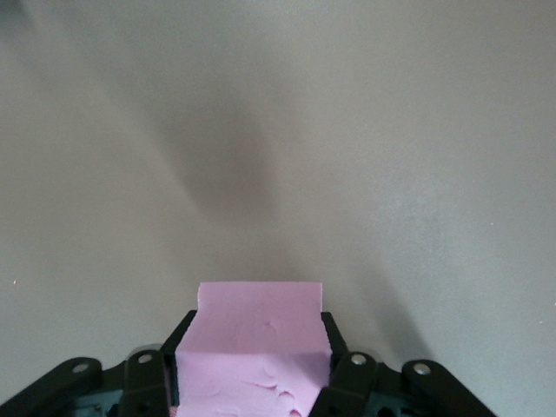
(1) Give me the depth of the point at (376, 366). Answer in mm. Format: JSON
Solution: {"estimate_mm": 112}
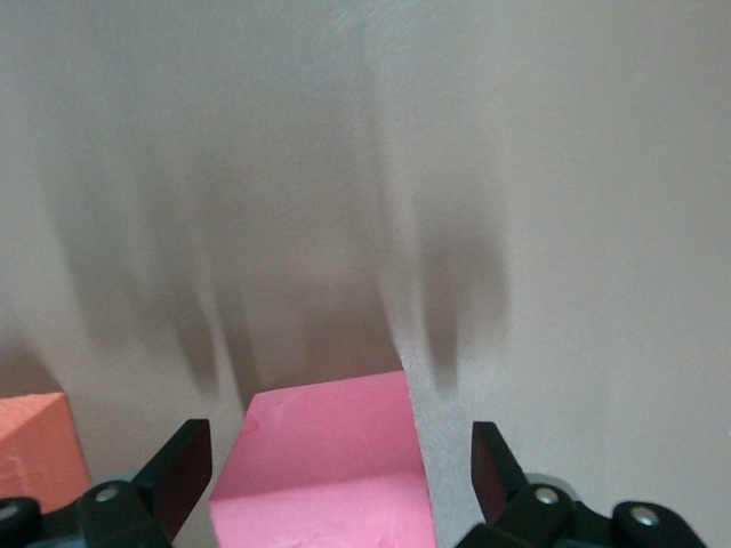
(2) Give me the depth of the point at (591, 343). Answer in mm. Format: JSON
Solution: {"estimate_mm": 170}
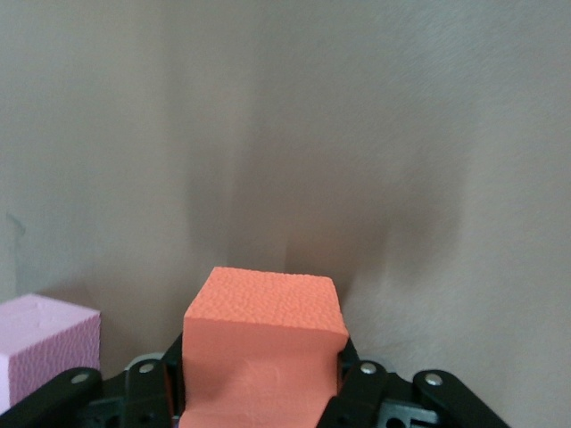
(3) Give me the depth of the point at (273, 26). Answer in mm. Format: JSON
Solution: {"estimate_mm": 177}
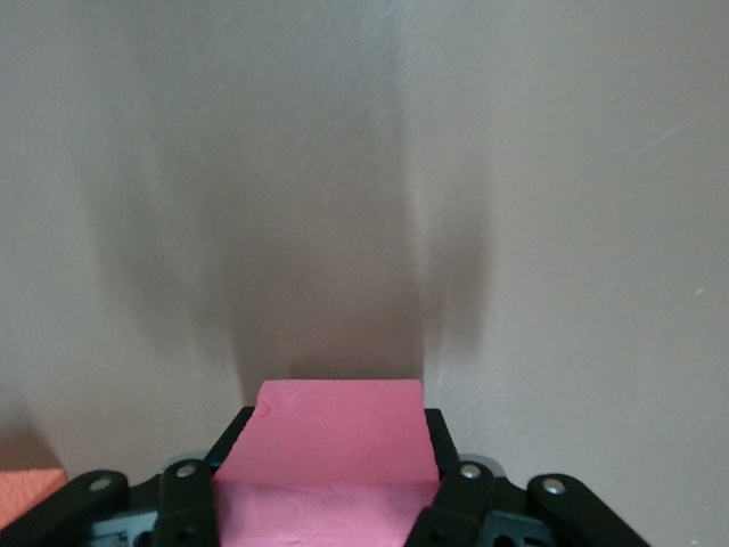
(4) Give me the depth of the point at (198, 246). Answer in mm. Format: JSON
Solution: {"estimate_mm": 161}
